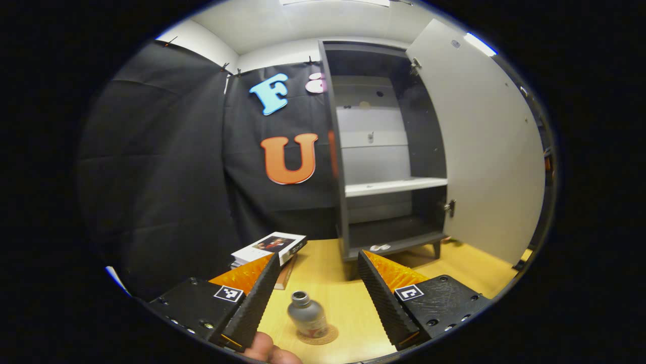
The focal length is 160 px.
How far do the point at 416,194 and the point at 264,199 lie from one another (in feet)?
2.393

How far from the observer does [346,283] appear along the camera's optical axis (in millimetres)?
407

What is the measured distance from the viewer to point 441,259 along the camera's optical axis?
0.397 metres

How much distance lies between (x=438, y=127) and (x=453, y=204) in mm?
270

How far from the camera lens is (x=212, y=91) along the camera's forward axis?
64.0cm

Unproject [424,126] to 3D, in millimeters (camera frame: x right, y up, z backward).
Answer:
(376, 238, -459)

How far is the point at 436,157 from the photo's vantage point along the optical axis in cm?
42.4

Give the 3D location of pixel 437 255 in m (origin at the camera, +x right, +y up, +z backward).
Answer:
(0.415, -0.281, -0.409)

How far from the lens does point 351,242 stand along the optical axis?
0.467m

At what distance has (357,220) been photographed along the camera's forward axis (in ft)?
2.098

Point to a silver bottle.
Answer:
(306, 316)

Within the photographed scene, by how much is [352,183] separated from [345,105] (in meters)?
0.389

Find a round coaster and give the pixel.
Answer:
[328, 337]

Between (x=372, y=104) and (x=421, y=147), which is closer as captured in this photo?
(x=421, y=147)

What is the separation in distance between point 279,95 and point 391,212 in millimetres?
954

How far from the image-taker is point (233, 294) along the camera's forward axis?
0.062 meters

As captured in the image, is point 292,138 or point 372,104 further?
point 292,138

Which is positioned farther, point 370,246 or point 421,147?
point 421,147

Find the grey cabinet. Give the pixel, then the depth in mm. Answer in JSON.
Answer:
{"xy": [383, 151], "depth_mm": 628}

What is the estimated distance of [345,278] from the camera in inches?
17.05
